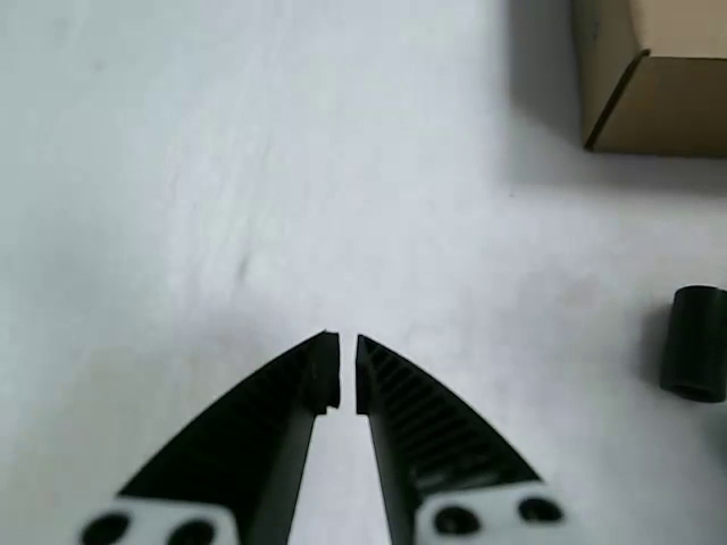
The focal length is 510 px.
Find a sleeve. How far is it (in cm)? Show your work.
Position in the image: (695, 343)
Endpoints: (692, 285), (692, 400)
Apparent size = 400 − 285 = 115 px
Physical size ≈ 3.6 cm
Depth = focal length × physical size ÷ apparent size = 510 × 3.6 ÷ 115 = 16.0 cm
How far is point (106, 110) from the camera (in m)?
0.24
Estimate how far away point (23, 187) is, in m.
0.22
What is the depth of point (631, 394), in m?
0.17
